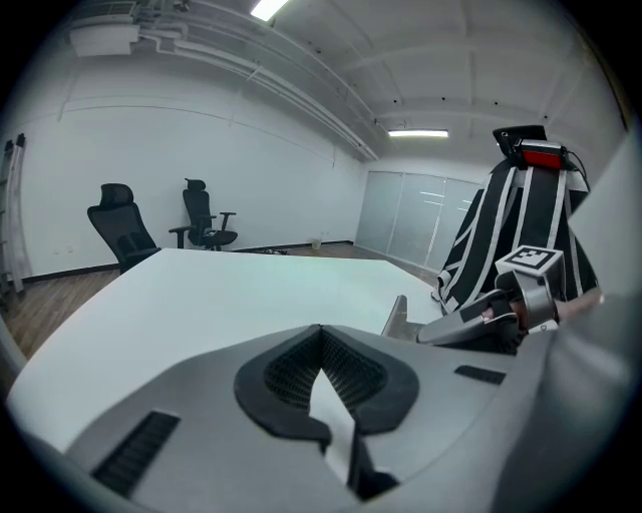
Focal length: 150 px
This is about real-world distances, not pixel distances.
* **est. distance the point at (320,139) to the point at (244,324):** 3.7 m
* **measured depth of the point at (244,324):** 0.2 m
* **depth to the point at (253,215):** 2.4 m
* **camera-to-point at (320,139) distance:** 2.8 m
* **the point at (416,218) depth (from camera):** 3.5 m
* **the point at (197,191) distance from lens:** 1.6 m
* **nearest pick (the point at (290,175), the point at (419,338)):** the point at (419,338)
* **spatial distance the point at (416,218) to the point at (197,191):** 4.5 m
